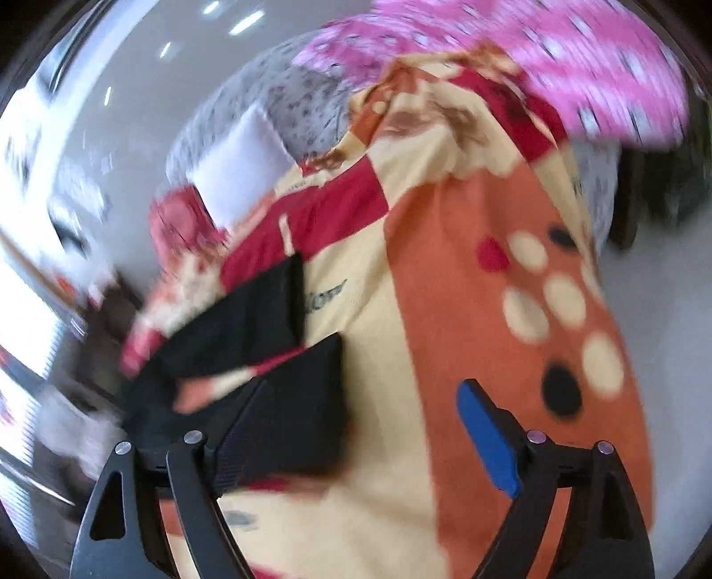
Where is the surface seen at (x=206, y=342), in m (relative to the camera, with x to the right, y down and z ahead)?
(-0.194, 0.046, 0.302)

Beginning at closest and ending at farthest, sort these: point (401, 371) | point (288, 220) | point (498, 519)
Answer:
point (498, 519) → point (401, 371) → point (288, 220)

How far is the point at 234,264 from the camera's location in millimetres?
327

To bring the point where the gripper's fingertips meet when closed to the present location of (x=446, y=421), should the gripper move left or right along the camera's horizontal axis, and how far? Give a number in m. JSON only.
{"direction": "right", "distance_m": 0.047}

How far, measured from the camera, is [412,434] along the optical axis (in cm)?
14.7

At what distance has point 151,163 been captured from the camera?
924 mm

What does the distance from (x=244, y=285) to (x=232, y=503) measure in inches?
9.43

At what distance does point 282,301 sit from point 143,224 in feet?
5.200

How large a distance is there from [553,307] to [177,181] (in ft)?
3.930

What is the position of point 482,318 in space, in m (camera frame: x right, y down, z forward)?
(0.071, 0.008, 0.150)

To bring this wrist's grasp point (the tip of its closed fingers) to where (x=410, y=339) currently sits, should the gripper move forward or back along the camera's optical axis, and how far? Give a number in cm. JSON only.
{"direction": "forward", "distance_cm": 5.2}

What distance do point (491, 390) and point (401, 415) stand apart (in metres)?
0.058

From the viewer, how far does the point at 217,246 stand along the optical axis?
753 millimetres

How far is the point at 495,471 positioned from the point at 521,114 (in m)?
0.373

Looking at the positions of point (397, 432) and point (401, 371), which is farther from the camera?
point (401, 371)

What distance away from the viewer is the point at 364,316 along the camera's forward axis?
21.5 cm

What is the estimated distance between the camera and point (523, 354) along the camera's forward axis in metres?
0.123

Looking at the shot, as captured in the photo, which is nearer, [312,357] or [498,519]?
[498,519]

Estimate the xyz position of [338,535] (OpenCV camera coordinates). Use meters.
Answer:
(-0.014, 0.145, 0.128)

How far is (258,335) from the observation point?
26.4 centimetres

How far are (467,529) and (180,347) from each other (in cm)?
39.0

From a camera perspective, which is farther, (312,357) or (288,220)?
(288,220)

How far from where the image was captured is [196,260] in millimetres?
768

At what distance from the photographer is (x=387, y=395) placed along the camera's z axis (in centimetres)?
17.1

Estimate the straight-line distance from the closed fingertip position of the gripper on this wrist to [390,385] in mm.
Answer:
51

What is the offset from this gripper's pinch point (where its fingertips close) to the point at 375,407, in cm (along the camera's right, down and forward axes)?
(0.8, 3.0, 4.2)

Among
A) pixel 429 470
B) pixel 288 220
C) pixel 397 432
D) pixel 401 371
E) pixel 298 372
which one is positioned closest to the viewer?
pixel 429 470
